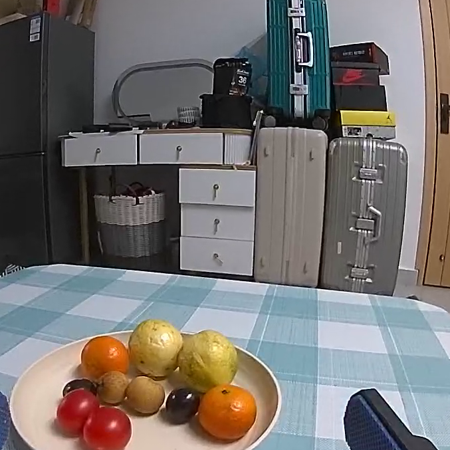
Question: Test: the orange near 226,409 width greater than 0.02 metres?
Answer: yes

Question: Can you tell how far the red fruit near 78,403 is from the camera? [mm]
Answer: 265 millimetres

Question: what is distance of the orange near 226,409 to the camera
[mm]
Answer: 255 millimetres

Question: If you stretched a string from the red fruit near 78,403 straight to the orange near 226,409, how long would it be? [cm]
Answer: 10.0 centimetres

